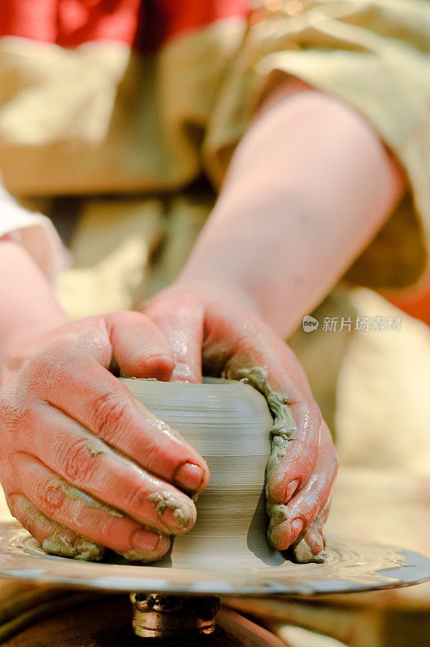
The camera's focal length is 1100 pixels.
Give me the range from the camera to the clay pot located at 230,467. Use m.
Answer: 0.649m.
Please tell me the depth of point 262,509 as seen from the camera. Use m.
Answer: 0.653m.
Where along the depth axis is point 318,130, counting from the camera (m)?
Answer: 0.951m.
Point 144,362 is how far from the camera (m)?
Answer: 0.658m.
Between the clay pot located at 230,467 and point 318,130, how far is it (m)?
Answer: 0.401m.
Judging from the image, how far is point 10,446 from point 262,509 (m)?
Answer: 0.155m.
